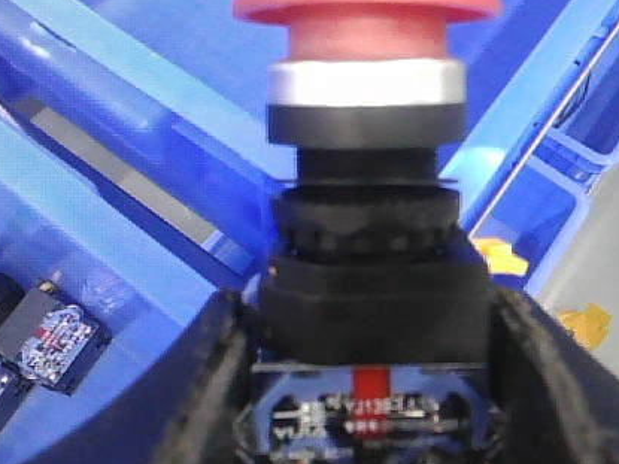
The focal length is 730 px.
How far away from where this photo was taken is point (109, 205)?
9.39 inches

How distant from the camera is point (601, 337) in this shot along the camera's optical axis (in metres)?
1.23

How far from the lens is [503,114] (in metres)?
0.26

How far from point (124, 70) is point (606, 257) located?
1.21 metres

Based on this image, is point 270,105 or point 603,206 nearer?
point 270,105

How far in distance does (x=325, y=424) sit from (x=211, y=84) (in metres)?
0.36

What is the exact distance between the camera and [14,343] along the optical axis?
1.156 ft

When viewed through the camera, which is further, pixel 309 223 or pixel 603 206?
pixel 603 206

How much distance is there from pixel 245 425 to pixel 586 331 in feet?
4.04

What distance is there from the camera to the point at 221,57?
454 millimetres

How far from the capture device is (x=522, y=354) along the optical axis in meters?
0.10

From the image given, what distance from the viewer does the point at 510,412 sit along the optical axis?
0.10m

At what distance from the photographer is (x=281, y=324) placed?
0.348 ft

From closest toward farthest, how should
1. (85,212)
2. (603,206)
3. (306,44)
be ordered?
(306,44) → (85,212) → (603,206)

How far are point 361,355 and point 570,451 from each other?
32 millimetres

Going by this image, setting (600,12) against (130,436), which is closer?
(130,436)

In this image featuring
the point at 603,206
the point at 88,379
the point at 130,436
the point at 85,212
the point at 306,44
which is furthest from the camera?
the point at 603,206

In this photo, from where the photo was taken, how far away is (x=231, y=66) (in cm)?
45.2

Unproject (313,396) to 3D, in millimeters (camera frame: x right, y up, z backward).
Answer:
(1, -23, -105)

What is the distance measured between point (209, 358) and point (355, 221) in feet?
0.09

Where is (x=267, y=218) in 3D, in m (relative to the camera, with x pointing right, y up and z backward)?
(-0.017, 0.006, -0.305)

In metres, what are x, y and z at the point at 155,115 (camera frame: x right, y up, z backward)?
(-0.056, 0.043, -0.271)

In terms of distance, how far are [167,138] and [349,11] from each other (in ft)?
0.65
